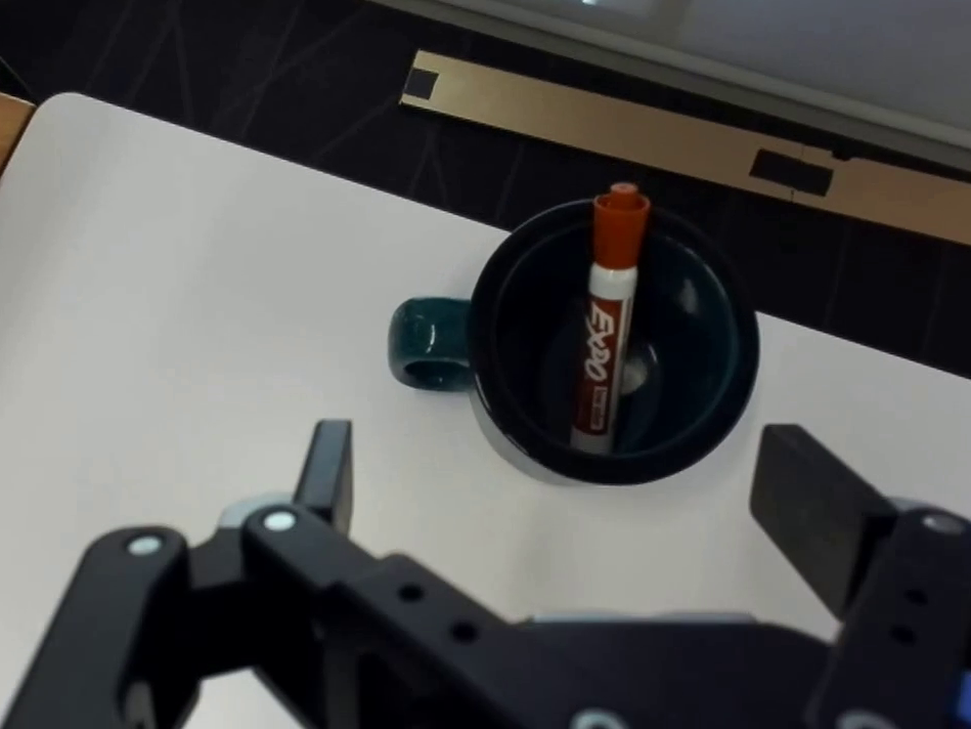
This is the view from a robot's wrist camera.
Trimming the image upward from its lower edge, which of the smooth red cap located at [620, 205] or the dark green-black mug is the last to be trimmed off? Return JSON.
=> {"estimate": "the smooth red cap"}
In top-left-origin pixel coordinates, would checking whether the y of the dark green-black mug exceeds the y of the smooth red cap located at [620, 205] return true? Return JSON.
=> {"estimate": "yes"}
